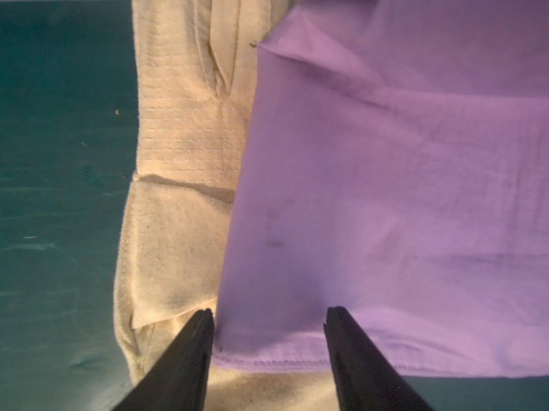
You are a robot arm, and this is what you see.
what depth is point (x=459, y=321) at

The depth is 123 millimeters.

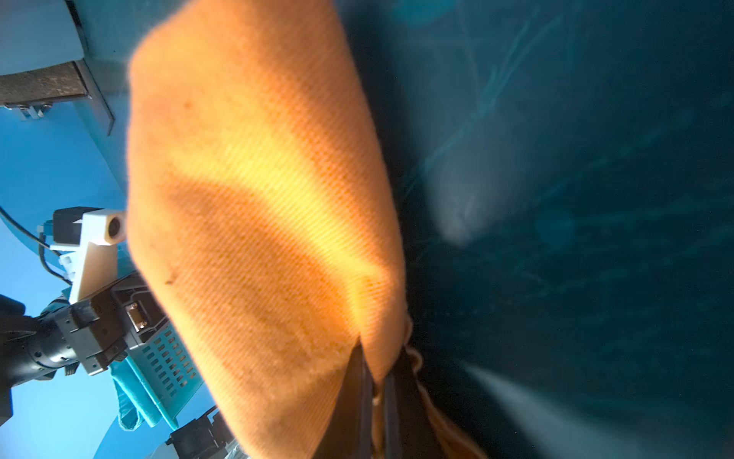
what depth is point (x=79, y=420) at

The depth is 627 millimeters.

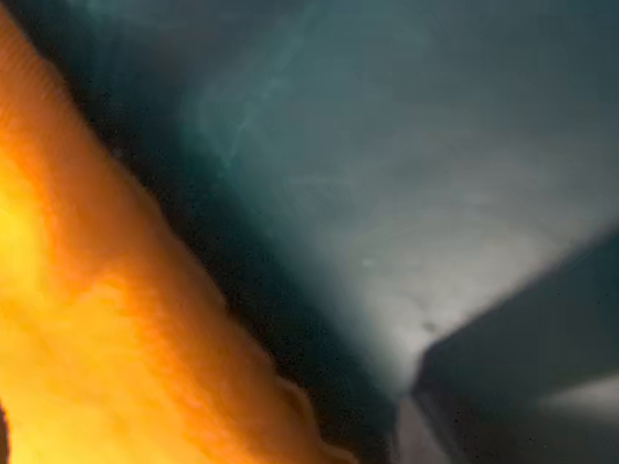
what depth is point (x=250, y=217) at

The depth is 107 millimeters.

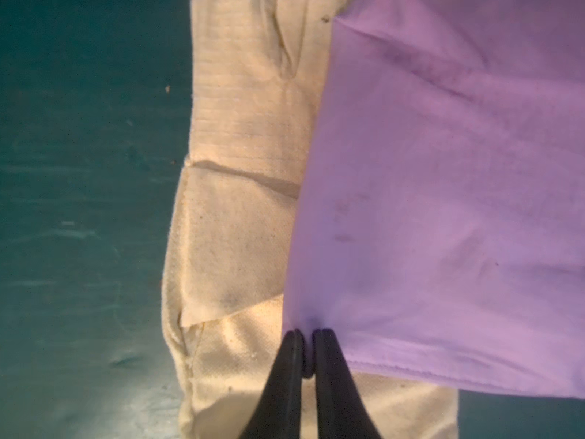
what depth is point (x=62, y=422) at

The depth is 124 millimeters.

